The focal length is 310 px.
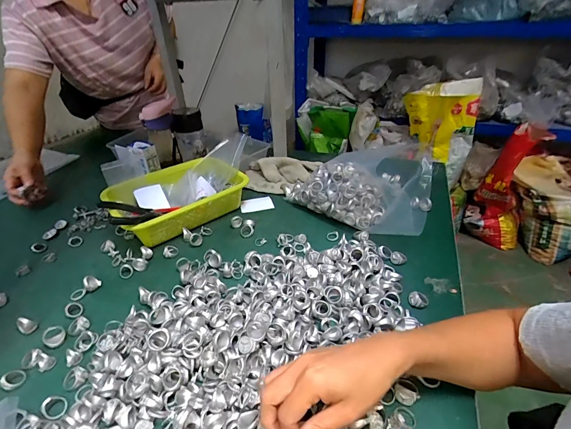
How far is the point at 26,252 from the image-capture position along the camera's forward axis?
594 mm

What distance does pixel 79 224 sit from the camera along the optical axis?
2.194 ft

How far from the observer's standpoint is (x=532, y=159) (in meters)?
1.592

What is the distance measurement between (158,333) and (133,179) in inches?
16.04

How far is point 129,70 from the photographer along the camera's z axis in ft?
3.453

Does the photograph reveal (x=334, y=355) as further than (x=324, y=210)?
No

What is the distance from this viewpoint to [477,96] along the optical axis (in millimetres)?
1397

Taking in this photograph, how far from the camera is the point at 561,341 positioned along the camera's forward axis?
27.8 centimetres

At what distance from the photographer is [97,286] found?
513 mm

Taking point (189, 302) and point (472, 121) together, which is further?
point (472, 121)

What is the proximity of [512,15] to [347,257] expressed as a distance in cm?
151.0

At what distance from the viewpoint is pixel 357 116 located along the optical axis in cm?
157.3

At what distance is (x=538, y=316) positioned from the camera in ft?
1.050

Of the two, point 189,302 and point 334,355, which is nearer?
point 334,355

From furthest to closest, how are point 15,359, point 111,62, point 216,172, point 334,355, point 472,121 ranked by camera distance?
point 472,121
point 111,62
point 216,172
point 15,359
point 334,355

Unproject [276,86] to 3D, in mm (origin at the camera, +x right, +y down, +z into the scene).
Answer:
(-25, -347, 838)

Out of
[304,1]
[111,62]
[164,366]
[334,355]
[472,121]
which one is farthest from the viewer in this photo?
[304,1]

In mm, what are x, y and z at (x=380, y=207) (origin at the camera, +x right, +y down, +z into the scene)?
(194, -14, 628)

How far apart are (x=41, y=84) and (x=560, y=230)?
2.174 metres

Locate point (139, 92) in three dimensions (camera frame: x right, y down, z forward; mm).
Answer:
(-517, -431, 1093)

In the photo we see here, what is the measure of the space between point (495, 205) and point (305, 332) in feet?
5.324

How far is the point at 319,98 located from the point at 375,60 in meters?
0.458

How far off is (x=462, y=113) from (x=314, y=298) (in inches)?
54.11
